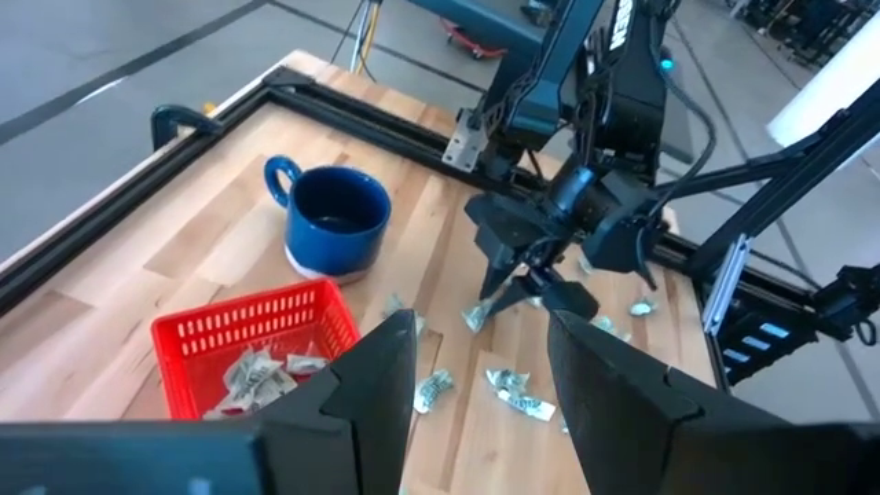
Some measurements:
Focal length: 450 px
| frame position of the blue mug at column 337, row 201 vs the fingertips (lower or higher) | higher |
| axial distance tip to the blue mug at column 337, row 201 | 40.5 centimeters |
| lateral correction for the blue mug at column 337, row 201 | left: 13.4 centimeters |
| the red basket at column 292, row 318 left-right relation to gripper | left |
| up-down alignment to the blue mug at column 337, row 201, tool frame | down: 6.5 centimeters |
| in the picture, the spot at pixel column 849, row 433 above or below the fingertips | below |
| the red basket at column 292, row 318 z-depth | 43.1 centimeters |
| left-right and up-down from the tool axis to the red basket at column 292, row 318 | left: 15.8 centimeters, down: 15.2 centimeters |
